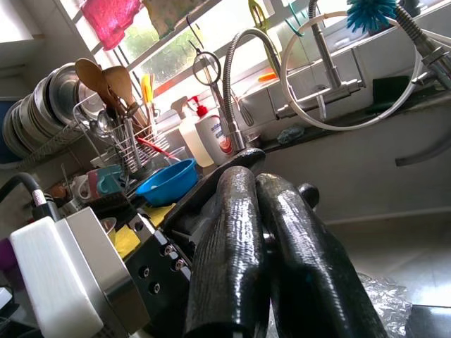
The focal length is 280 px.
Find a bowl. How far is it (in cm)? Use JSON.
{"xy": [168, 186], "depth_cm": 63.5}
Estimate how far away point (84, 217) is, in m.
0.107
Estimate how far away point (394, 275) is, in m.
0.477
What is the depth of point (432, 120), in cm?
48.1
